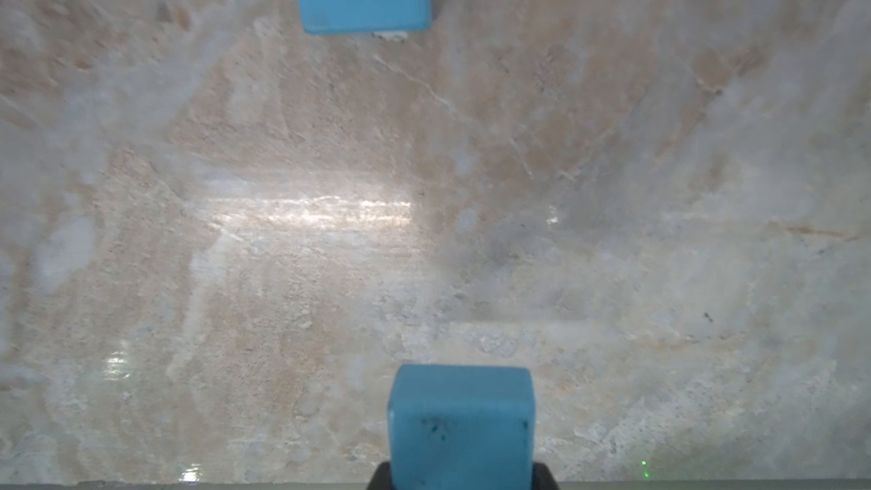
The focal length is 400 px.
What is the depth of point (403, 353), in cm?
15.8
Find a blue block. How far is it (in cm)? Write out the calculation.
Position in the image: (459, 412)
Endpoints: (394, 489), (529, 489)
Size in pixels = 529 - 394 = 135 px
Real size ≈ 2.7 cm
Depth = focal length · real size / size in pixels = 400 · 2.7 / 135 = 8.0 cm
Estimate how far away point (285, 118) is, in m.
0.11
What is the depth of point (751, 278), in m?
0.14
